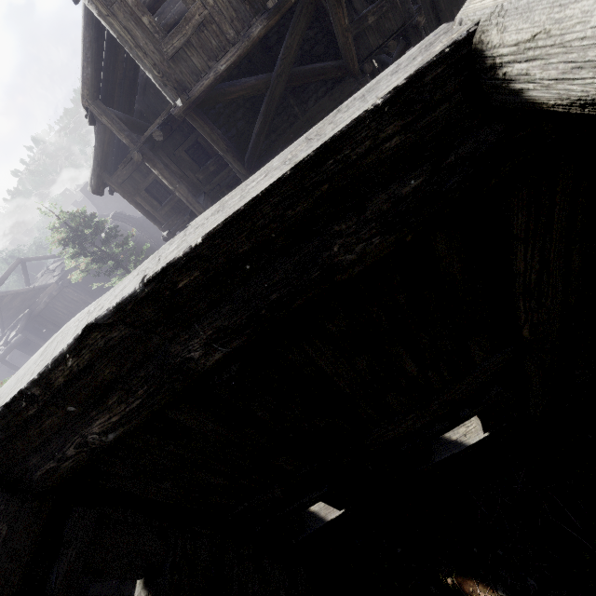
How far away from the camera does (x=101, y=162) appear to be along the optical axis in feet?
38.3

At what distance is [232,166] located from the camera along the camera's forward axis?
1046cm

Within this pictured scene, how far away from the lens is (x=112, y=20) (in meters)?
6.46

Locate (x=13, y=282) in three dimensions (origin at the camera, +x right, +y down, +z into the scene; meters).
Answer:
(-40.31, -2.18, 42.22)

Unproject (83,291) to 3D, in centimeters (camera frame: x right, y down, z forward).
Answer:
(-1912, -62, 2655)

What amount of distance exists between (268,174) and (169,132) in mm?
11734

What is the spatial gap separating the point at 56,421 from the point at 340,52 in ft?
36.5

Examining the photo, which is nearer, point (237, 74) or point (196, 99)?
point (196, 99)

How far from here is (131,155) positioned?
9531mm

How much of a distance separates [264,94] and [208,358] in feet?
33.6

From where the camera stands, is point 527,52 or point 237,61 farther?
point 237,61

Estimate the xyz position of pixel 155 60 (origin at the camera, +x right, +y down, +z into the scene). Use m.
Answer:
(-3.35, -5.57, 6.98)

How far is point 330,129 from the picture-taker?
56.5 inches

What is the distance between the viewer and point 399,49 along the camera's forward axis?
34.6 ft

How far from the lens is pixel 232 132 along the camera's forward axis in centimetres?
988

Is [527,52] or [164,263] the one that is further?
[164,263]

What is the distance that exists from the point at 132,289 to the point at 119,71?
1415cm

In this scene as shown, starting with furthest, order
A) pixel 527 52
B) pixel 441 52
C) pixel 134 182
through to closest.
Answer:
pixel 134 182, pixel 441 52, pixel 527 52

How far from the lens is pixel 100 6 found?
6.32 meters

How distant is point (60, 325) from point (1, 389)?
3235cm

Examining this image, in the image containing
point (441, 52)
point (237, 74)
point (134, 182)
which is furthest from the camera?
point (134, 182)

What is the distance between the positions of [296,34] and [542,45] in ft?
29.1

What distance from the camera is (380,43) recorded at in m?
9.55
